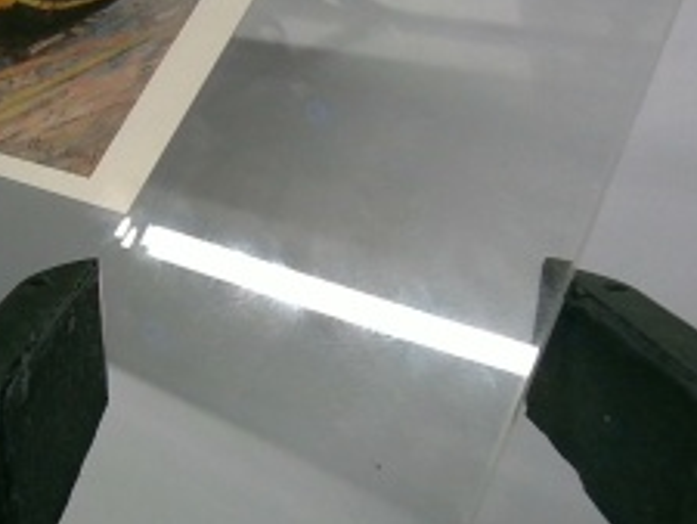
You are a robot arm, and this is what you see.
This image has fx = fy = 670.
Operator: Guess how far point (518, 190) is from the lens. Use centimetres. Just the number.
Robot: 19.0
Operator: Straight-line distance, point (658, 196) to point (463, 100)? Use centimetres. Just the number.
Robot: 6.2
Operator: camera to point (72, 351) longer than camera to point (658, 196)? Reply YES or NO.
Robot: NO
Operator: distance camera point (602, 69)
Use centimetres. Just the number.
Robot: 20.9
